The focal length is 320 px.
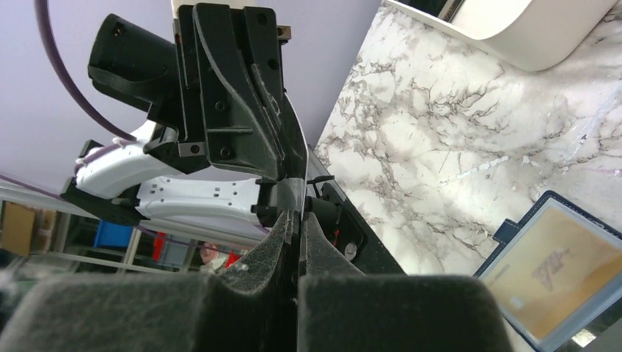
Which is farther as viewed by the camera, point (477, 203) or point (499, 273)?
point (477, 203)

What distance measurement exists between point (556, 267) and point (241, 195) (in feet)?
1.279

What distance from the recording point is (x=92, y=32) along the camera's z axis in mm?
590

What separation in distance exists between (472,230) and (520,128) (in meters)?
0.108

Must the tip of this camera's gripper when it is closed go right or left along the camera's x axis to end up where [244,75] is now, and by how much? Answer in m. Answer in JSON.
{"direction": "left", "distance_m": 0.034}

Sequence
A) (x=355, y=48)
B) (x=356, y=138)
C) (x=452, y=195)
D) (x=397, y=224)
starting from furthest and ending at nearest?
(x=355, y=48), (x=356, y=138), (x=397, y=224), (x=452, y=195)

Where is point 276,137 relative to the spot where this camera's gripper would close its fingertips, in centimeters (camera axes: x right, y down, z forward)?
(-1.3, -3.9, 1.3)

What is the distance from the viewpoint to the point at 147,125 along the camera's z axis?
14.86 inches

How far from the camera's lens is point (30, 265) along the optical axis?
203.9cm

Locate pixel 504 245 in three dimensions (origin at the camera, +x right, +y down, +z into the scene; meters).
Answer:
(0.157, 0.055, 0.258)

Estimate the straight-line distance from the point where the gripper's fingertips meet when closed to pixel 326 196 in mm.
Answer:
469

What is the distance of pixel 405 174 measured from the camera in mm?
436

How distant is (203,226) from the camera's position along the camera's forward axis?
797 mm

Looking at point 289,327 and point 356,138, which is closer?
point 289,327

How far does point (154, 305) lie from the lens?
0.104 ft

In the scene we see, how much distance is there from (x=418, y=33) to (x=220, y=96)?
0.417m

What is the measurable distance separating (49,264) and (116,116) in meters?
2.073

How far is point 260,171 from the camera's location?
0.572 feet

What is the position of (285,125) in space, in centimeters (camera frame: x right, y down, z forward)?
(-1.4, -2.8, 16.8)

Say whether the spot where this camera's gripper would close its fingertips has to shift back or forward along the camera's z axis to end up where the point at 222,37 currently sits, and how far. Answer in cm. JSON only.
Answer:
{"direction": "forward", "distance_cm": 3.7}

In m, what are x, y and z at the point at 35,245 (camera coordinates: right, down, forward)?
(-1.766, 0.429, 2.001)

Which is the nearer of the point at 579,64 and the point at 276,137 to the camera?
the point at 276,137

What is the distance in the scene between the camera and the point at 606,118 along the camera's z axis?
240 mm

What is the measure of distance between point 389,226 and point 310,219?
328mm

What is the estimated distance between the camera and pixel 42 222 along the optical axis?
197.8 centimetres

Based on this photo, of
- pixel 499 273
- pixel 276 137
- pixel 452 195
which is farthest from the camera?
pixel 452 195

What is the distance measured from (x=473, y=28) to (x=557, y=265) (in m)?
0.300
